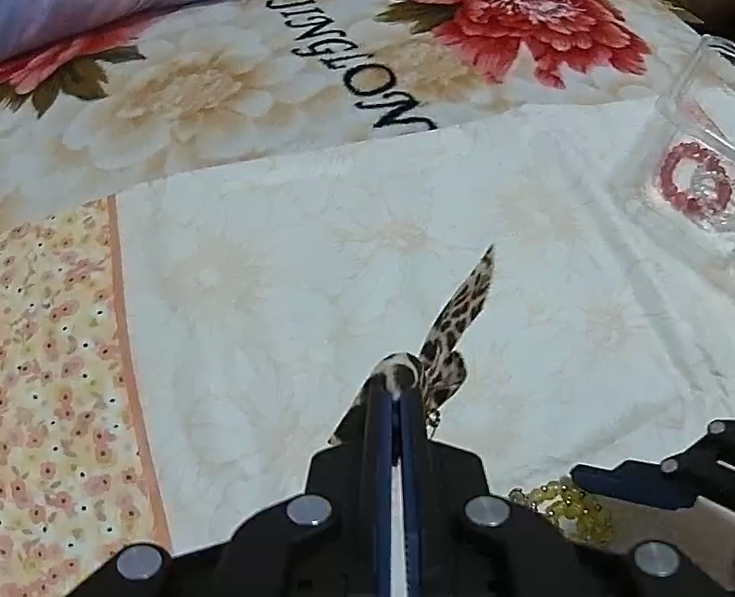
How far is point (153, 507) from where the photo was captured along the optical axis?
21.5 centimetres

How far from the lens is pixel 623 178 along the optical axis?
334 mm

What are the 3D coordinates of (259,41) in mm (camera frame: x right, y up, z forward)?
(-95, 220, 420)

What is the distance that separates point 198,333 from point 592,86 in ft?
1.192

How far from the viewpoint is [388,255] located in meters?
0.295

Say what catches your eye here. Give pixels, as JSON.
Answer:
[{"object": "red bead bracelet", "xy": [699, 178]}]

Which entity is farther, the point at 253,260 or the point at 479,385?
the point at 253,260

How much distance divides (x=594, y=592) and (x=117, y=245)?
28.6 cm

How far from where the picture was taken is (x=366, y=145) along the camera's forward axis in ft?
1.101

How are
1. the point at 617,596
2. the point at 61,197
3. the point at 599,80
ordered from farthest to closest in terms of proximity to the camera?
the point at 599,80 > the point at 61,197 > the point at 617,596

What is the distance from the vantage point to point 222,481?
226 mm

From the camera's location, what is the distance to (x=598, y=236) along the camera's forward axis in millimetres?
306

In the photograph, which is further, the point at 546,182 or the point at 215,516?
the point at 546,182

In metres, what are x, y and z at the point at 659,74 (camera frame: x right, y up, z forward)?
(0.276, 0.212, 0.426)

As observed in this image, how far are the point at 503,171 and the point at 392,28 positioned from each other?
20.2cm

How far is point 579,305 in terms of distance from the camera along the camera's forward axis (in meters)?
0.284

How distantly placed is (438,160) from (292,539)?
0.293 meters

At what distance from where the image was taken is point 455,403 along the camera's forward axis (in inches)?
10.00
